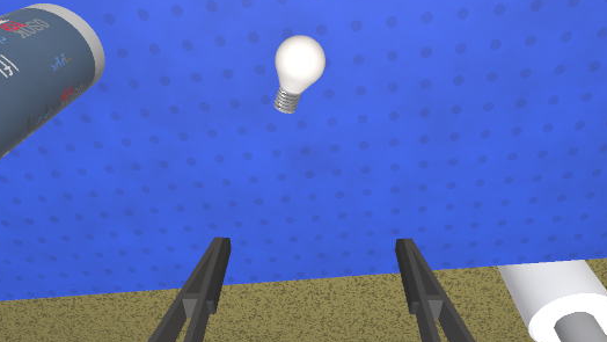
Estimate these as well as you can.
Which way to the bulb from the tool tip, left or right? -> left
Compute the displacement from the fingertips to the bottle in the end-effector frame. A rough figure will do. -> left: 157 mm, up: 18 mm and forward: 98 mm
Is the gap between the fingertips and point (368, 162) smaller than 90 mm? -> no
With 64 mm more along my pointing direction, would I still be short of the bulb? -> yes
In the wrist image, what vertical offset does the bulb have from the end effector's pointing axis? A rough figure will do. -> up: 6 mm
